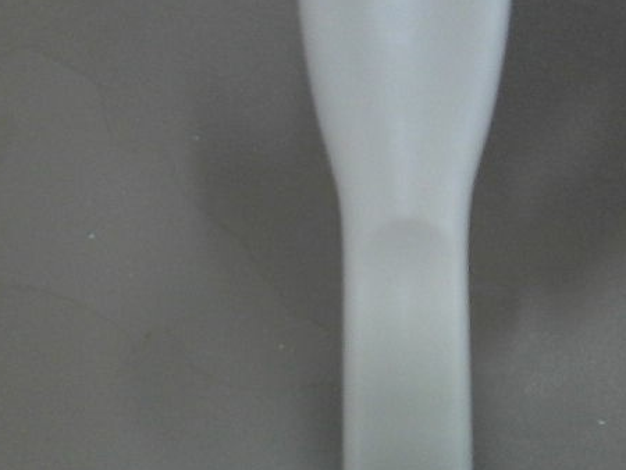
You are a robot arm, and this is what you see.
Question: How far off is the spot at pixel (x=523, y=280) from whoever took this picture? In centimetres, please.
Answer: Roughly 18.9cm.

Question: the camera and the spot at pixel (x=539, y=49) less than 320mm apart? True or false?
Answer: True.

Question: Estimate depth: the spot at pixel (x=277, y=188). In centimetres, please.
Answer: Roughly 19.5cm.

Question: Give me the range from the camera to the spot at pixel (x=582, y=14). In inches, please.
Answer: Roughly 6.6in.

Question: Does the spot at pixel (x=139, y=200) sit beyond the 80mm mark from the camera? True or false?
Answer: True.

